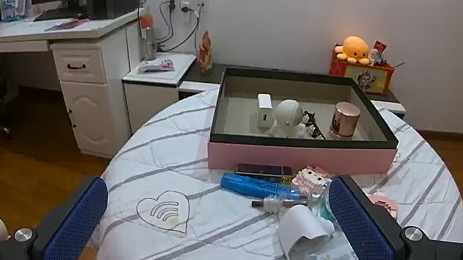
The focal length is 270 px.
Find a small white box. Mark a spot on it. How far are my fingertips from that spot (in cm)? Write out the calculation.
Where the fingertips would meet: at (214, 169), depth: about 13.1 cm
Small white box: at (264, 122), depth: about 45.2 cm
Ahead = object depth - fingertip depth = 45.2 - 13.1 = 32.1 cm
Right of the fingertips: about 8.4 cm
Down from the fingertips: about 0.4 cm
Total distance = sqrt(ahead^2 + right^2 + down^2) = sqrt(32.1^2 + 8.4^2 + 0.4^2) = 33.2 cm
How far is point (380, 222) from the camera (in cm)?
7.0
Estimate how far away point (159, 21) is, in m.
1.536
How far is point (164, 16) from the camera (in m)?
1.516
